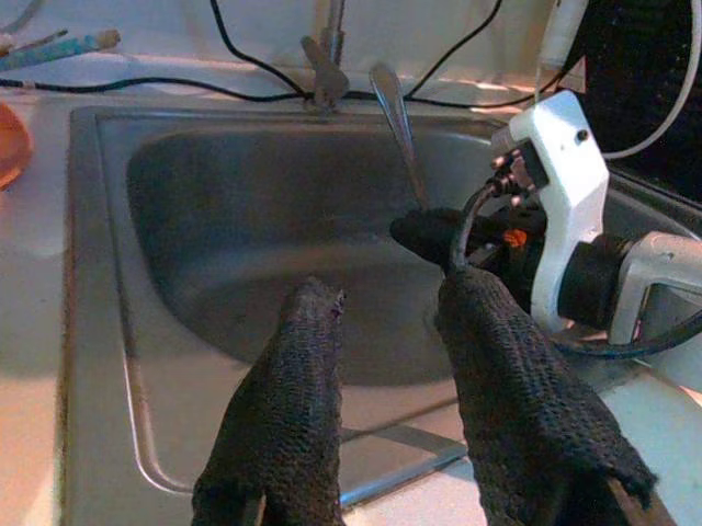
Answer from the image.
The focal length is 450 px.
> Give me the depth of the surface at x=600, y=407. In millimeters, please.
roughly 62 millimeters
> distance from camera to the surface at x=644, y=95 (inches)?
roughly 18.4 inches
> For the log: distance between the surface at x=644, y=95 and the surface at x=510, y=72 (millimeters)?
roughly 226 millimeters
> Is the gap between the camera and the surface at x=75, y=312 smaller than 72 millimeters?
no
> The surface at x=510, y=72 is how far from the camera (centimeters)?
roughly 65.3 centimeters
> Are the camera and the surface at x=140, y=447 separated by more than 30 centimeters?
no
